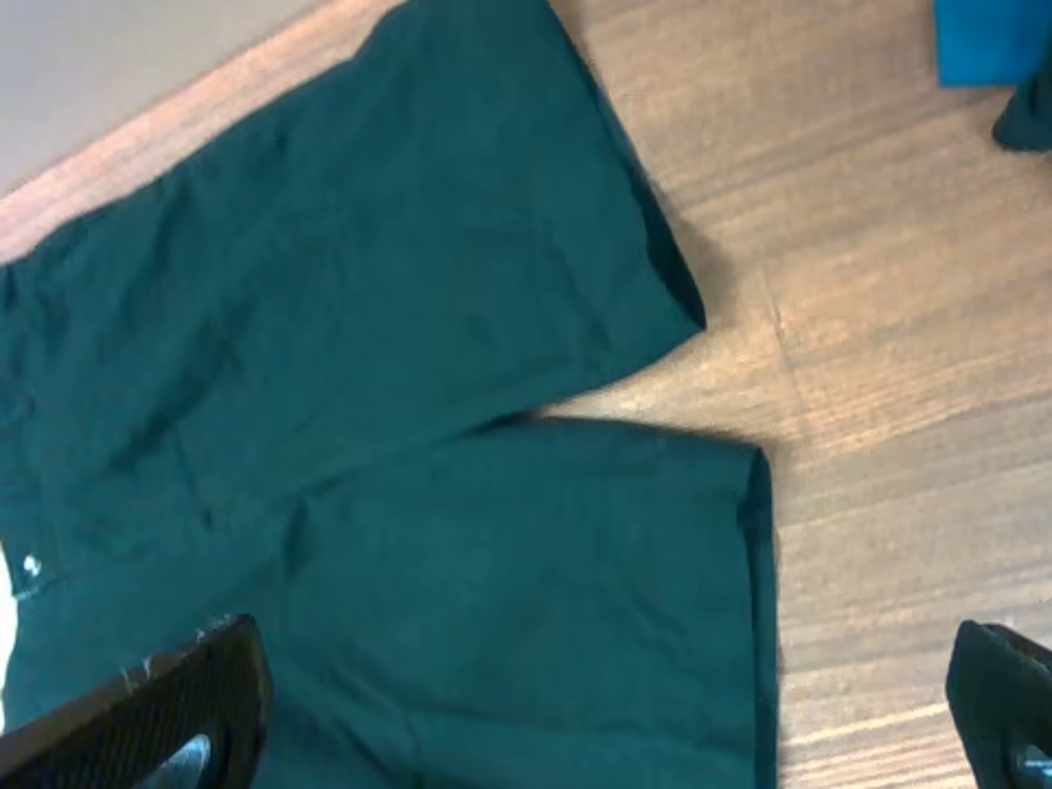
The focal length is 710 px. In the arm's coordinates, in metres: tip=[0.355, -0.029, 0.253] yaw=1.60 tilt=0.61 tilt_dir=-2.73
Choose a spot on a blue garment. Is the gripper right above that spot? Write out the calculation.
Blue garment: at (989, 51)
Spot straight below the gripper: (766, 533)
Offset right in the picture ≈ 0.111 m
Offset up in the picture ≈ 0.226 m
Picture right, in the arm's axes = (cos(yaw), sin(yaw)) = (cos(1.60), sin(1.60)) = (-0.029, 1.000)
Picture up, in the arm's axes = (-sin(yaw), cos(yaw)) = (-1.000, -0.029)
Move = offset right * picture right + offset up * picture up = 0.111 * (-0.029, 1.000) + 0.226 * (-1.000, -0.029) = (-0.229, 0.104) m
Target = tip + move = (0.355, -0.029) + (-0.229, 0.104) = (0.126, 0.075) m
Distance to move = sqrt((-0.229)^2 + 0.104^2) = 0.252 m
Lined up (within 0.02 m)? 0.252 >= 0.02, so no
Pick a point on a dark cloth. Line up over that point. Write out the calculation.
Dark cloth: at (248, 369)
Spot straight below the gripper: (766, 533)
Offset right in the picture ≈ -0.317 m
Offset up in the picture ≈ 0.094 m
Picture right, in the arm's axes = (cos(yaw), sin(yaw)) = (cos(1.60), sin(1.60)) = (-0.029, 1.000)
Picture up, in the arm's axes = (-sin(yaw), cos(yaw)) = (-1.000, -0.029)
Move = offset right * picture right + offset up * picture up = -0.317 * (-0.029, 1.000) + 0.094 * (-1.000, -0.029) = (-0.085, -0.320) m
Target = tip + move = (0.355, -0.029) + (-0.085, -0.320) = (0.270, -0.349) m
Distance to move = sqrt((-0.085)^2 + (-0.320)^2) = 0.331 m
Lined up already (within 0.02 m)? 0.331 >= 0.02, so no
